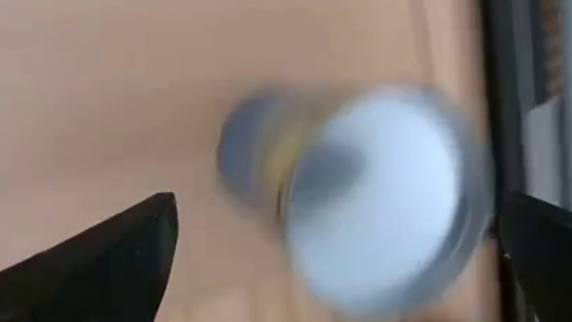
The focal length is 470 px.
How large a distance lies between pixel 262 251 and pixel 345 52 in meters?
0.114

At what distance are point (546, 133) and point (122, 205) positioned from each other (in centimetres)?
27.7

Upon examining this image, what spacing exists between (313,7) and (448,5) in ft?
0.381

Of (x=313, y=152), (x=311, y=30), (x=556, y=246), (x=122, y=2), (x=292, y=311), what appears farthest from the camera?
(x=292, y=311)

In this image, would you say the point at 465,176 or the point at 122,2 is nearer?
the point at 465,176

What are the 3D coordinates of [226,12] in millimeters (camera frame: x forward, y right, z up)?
(215, -28, 70)

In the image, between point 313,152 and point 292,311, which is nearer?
point 313,152

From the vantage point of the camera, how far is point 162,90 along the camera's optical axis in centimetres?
21.2

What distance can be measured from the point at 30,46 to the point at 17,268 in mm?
150

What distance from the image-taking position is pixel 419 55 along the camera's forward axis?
10.23 inches

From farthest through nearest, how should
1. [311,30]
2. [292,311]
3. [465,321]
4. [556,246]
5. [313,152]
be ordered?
[465,321] > [292,311] > [311,30] > [313,152] > [556,246]

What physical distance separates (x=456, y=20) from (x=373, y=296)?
0.215 m

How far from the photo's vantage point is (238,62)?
8.74 inches

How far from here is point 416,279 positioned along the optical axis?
0.525 feet

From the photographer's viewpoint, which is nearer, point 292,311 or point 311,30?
point 311,30

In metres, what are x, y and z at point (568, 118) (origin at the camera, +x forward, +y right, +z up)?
(0.319, 0.201, 0.030)

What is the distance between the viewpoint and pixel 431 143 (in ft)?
0.519

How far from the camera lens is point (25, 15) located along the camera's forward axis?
0.188 m

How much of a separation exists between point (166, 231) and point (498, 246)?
301 mm

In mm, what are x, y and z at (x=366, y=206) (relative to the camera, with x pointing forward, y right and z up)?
(152, 27, -15)

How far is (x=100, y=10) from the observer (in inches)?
7.71

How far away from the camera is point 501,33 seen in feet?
0.955

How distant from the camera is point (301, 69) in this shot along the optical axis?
0.235 metres
